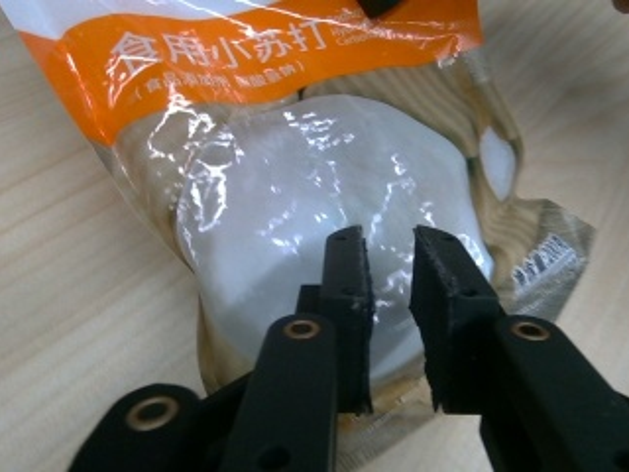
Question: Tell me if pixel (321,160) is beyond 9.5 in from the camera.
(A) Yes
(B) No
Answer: (B)

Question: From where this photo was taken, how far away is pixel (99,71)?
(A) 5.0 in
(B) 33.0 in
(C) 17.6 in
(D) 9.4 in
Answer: (A)

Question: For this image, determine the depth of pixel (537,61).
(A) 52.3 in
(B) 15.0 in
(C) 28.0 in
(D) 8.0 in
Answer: (D)

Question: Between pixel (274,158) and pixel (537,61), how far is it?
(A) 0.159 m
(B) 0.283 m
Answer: (A)

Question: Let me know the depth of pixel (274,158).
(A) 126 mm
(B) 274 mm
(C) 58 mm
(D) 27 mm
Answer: (A)

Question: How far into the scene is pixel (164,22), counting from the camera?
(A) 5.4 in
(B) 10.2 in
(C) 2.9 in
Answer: (A)

